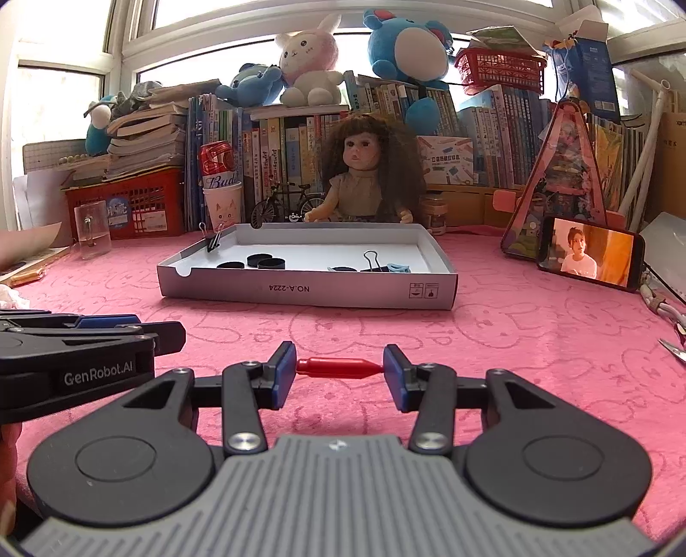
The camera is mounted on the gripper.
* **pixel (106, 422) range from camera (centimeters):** 5.1
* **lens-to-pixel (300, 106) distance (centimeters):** 60.2
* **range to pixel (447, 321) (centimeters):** 26.1
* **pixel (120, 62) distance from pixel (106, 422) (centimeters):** 115.9
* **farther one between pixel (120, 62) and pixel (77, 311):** pixel (120, 62)
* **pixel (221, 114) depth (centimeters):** 57.8
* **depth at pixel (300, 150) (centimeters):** 62.6
